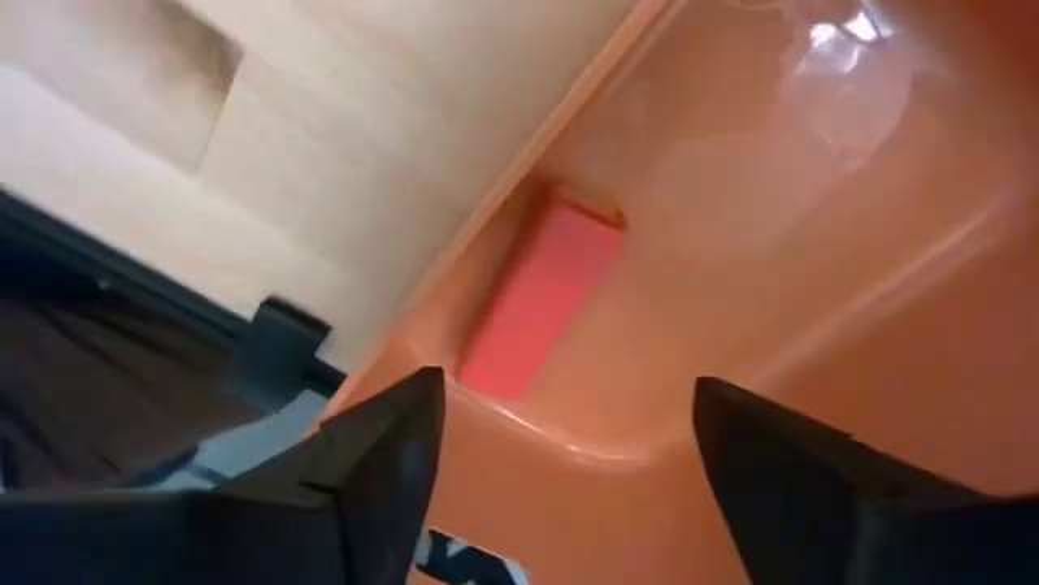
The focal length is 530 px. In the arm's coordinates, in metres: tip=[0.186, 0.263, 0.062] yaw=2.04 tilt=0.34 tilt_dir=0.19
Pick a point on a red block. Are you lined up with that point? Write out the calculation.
Red block: at (536, 306)
Spot straight below the gripper: (577, 253)
Error right in the picture: about -0.011 m
Error up in the picture: about -0.019 m
Picture right, in the arm's axes = (cos(yaw), sin(yaw)) = (cos(2.04), sin(2.04)) = (-0.452, 0.892)
Picture up, in the arm's axes = (-sin(yaw), cos(yaw)) = (-0.892, -0.452)
Move = error right * picture right + error up * picture up = -0.011 * (-0.452, 0.892) + (-0.019) * (-0.892, -0.452) = (0.022, -0.001) m
New position = tip + move = (0.186, 0.263) + (0.022, -0.001) = (0.208, 0.262) m
Distance to move = sqrt(0.022^2 + (-0.001)^2) = 0.022 m
Lined up (within 0.02 m)? 0.022 >= 0.02, so no
